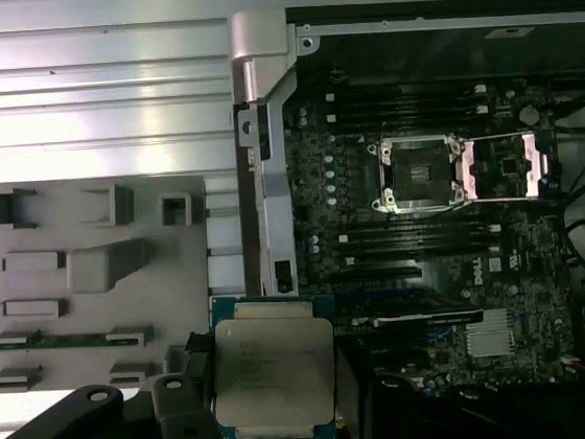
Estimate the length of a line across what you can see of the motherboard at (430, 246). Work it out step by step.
True span ~ 30.4 cm
Edge pixels: (416, 83), (443, 391)
Apparent span = sqrt((443 - 416)**2 + (391 - 83)**2) = 309 px
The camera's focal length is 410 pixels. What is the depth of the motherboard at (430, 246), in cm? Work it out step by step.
Depth = focal length * true span / apparent span = 410 * 30.4 / 309 = 40.3 cm
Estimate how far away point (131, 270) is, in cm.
36.8
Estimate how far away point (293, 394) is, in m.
0.143
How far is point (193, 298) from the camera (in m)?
0.414
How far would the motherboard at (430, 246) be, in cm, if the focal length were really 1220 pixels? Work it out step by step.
Depth = focal length * true span / apparent span = 1220 * 30.4 / 309 = 120.0 cm
